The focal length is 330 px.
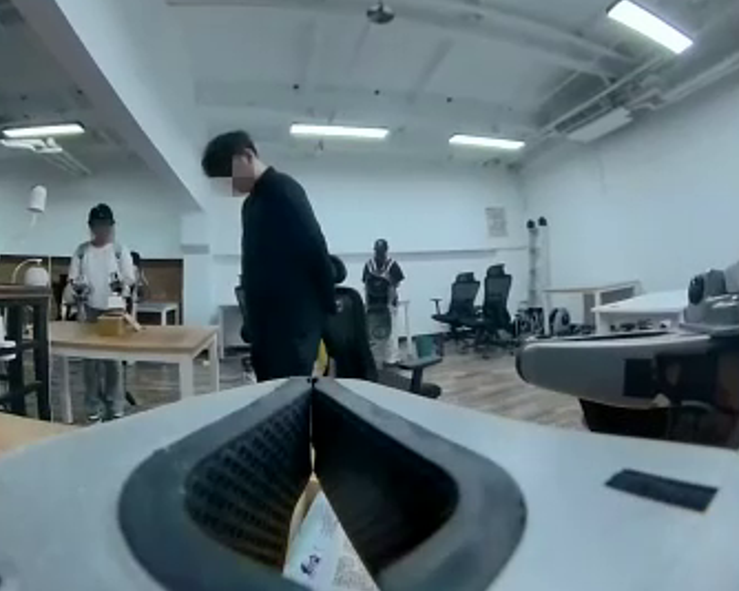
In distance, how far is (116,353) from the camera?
4.244 ft

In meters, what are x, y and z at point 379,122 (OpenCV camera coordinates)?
(0.206, -2.434, 4.365)

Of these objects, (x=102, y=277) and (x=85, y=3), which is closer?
(x=85, y=3)

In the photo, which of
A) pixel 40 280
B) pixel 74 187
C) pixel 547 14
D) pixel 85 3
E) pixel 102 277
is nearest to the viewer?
pixel 85 3

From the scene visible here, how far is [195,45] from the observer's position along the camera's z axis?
2.495 metres

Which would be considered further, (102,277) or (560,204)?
(560,204)

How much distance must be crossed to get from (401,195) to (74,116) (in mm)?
5129

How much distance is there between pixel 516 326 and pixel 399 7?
471.0 centimetres

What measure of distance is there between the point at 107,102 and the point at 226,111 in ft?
8.124

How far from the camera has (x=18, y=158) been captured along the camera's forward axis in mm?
3104

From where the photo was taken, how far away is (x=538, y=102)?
447.6 centimetres

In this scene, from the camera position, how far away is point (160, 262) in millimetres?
4260

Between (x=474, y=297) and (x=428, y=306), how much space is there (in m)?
0.806

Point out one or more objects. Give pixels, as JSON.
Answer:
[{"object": "packet", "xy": [324, 543]}]

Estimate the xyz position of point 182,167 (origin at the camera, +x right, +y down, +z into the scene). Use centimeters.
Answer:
(-199.8, -133.2, 303.0)

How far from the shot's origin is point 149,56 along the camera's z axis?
5.547 feet

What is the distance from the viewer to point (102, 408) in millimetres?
2010

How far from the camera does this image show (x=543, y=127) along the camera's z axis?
4.661 meters
